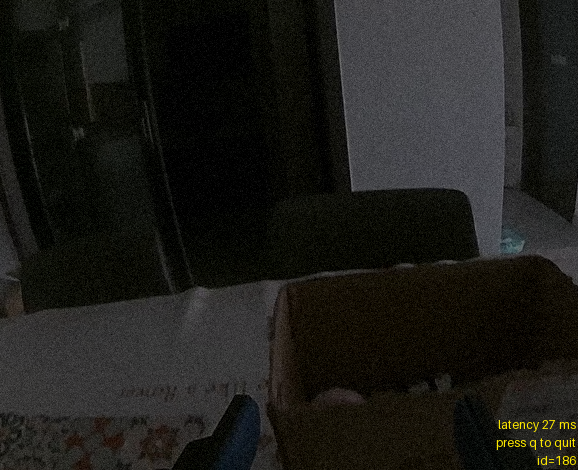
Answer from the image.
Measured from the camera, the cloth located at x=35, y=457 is 36.2 cm away.
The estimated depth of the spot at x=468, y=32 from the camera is 120.4 cm.
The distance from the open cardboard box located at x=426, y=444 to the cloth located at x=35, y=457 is 45.3 cm.
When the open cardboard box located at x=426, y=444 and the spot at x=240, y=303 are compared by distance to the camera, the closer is the open cardboard box located at x=426, y=444.
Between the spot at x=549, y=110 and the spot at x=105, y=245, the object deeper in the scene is the spot at x=549, y=110.
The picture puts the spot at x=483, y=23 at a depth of 118.4 cm.
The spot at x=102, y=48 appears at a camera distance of 141.2 cm.
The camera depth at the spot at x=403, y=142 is 137.1 cm.
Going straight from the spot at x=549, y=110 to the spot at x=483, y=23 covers 214.5 cm.
